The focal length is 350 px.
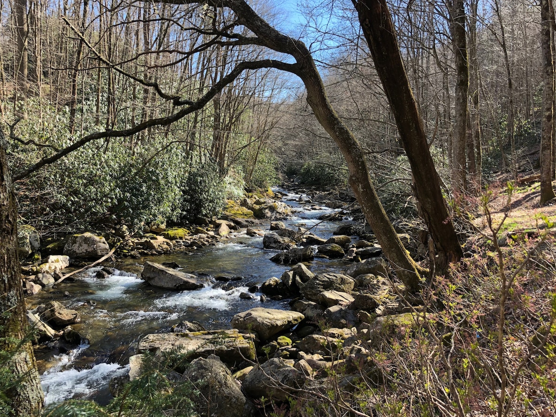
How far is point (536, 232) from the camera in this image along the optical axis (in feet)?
14.5

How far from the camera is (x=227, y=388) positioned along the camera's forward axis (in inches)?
135

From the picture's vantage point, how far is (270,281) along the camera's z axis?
7577 millimetres

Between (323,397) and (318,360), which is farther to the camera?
(318,360)

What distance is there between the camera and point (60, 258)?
308 inches

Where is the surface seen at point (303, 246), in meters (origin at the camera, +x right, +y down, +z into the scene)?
(0.79, 1.20, 10.84)

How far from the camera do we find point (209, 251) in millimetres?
10568

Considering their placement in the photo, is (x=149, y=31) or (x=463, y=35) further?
(x=149, y=31)

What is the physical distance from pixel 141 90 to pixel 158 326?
37.7 feet

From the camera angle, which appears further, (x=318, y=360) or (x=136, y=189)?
(x=136, y=189)

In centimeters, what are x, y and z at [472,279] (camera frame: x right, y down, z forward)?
(183, 67, 326)

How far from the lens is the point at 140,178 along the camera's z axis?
33.1ft

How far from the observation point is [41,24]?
10.7 metres

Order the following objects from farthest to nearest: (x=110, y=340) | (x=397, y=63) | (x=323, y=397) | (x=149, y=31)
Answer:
1. (x=149, y=31)
2. (x=110, y=340)
3. (x=397, y=63)
4. (x=323, y=397)

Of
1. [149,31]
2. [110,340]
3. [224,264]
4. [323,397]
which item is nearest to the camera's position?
[323,397]

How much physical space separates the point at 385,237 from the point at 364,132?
8117 mm

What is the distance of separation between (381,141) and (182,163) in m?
7.93

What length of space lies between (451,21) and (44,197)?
28.9 feet

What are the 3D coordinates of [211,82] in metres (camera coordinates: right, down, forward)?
(-2.81, -5.36, 14.77)

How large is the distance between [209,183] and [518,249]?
11430 mm

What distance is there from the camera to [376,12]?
3.46m

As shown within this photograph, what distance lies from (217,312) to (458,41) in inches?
249

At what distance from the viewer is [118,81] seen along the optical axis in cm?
1249
